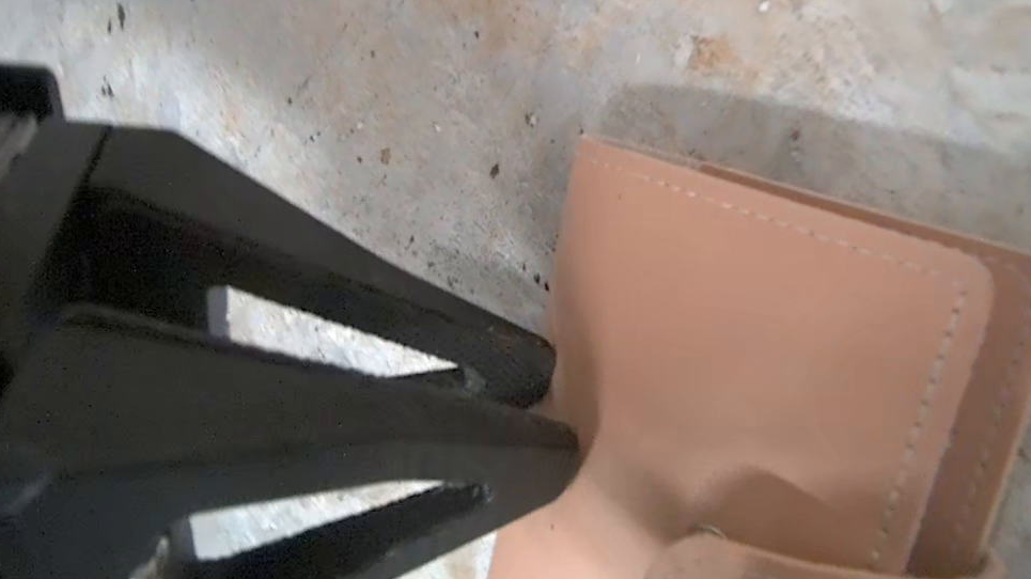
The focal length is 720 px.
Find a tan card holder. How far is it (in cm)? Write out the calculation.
Position in the image: (805, 349)
Opposite edges: (580, 472), (999, 564)
Span in pixels = sqrt((999 - 580)^2 + (564 - 472)^2) = 429 px
Physical span: about 6.6 cm
Distance = focal length * physical span / span in pixels = 720 * 6.6 / 429 = 11.1 cm
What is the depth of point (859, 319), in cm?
10.2
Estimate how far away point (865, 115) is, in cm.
12.2
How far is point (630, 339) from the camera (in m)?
0.125
